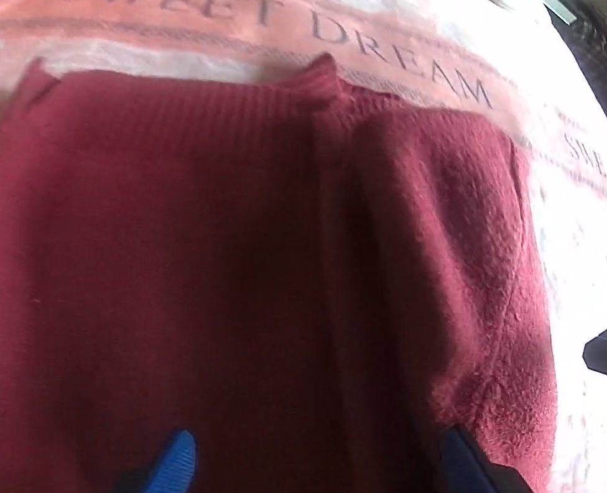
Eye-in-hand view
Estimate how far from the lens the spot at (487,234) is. 154 mm.
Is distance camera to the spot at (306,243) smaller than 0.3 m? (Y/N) Y.
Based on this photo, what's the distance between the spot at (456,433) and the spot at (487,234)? 92 mm.
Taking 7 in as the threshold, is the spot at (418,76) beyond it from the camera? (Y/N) Y.
